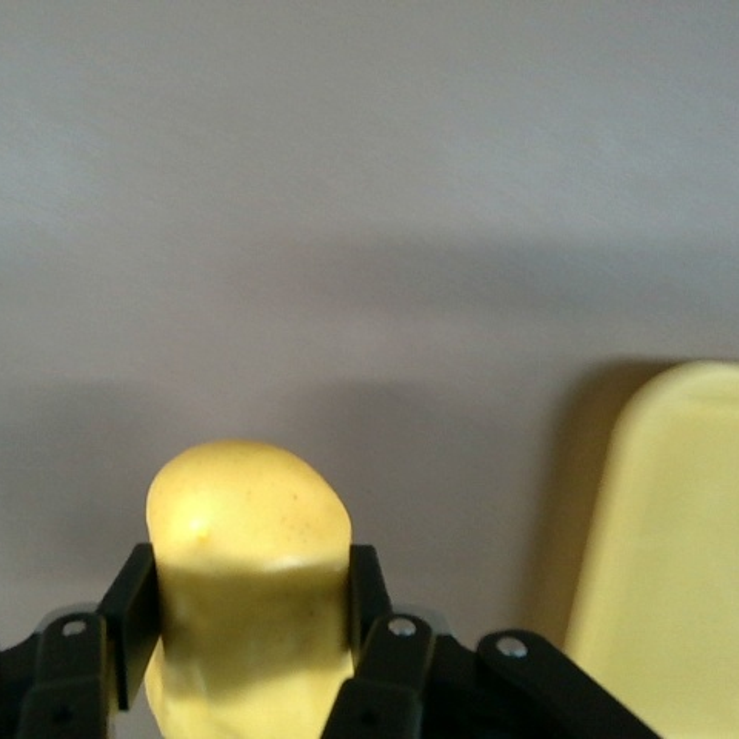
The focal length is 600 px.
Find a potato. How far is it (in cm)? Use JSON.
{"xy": [248, 530], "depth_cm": 13.3}
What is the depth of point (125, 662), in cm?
12.3
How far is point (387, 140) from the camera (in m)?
0.241
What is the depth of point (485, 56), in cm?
23.5
